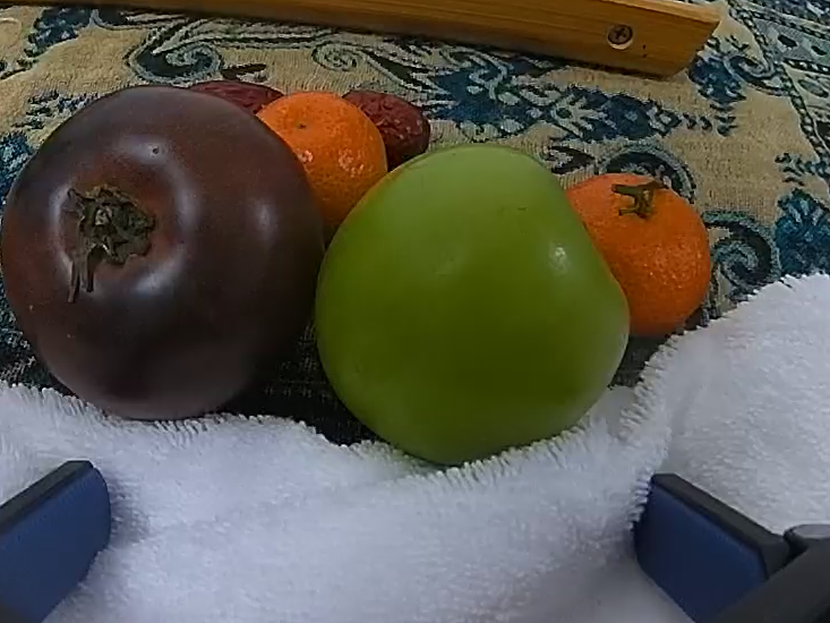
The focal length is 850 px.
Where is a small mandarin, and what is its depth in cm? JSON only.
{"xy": [335, 148], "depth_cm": 18.8}
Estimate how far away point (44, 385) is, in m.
0.165
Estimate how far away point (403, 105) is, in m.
0.212
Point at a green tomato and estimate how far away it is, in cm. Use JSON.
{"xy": [469, 303], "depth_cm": 13.7}
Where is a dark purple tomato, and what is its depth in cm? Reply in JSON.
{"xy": [156, 250], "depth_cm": 14.4}
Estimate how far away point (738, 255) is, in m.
0.211
